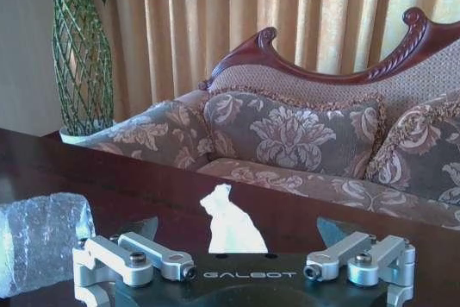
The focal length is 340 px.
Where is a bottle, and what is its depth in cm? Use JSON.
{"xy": [10, 249], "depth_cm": 21.3}
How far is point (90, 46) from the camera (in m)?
1.753
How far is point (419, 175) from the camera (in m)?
1.069
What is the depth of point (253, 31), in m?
2.059
